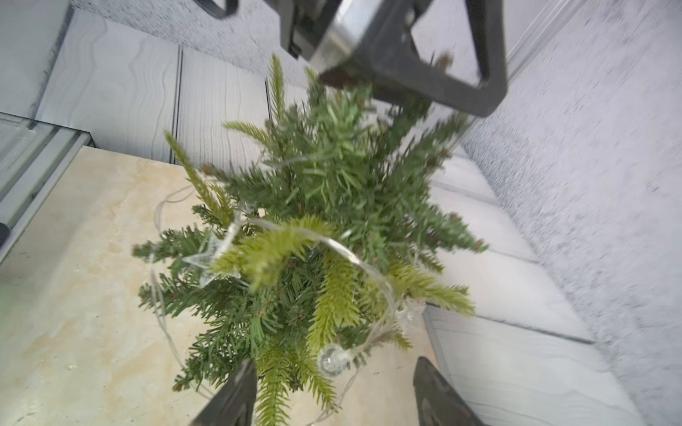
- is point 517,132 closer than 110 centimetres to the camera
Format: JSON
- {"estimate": true}
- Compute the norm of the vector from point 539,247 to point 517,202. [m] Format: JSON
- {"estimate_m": 0.088}
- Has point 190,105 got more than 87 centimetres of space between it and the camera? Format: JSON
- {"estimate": false}
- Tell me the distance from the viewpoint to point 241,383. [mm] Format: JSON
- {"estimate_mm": 78}
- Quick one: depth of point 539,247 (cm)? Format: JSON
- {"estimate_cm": 41.9}
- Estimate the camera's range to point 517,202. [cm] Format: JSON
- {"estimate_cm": 45.8}
